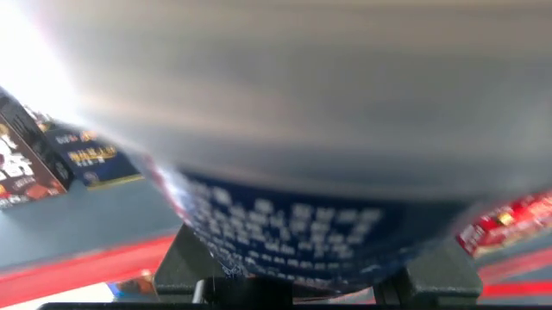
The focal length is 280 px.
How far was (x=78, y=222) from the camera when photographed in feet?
1.16

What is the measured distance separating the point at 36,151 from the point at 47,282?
0.535ft

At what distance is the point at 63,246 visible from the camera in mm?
331

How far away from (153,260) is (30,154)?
0.21 metres

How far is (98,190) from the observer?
394mm

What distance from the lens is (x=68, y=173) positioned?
0.41 metres

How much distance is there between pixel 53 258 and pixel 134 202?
0.10 meters

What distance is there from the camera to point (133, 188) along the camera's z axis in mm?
392

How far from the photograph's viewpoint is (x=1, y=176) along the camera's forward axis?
357 millimetres

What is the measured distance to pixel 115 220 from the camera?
0.35m

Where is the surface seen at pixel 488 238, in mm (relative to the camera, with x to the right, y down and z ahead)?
(498, 188, 650)

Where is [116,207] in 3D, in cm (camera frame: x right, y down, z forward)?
(-20.9, 6.6, 36.8)

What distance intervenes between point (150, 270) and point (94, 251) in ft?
0.22

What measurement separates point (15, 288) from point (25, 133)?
0.18 m

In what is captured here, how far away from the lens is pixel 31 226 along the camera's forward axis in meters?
0.36

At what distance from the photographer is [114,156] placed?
37.6 centimetres

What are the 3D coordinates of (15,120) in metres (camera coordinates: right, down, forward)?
(-0.314, -0.045, 0.335)

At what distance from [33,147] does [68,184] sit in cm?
7.1
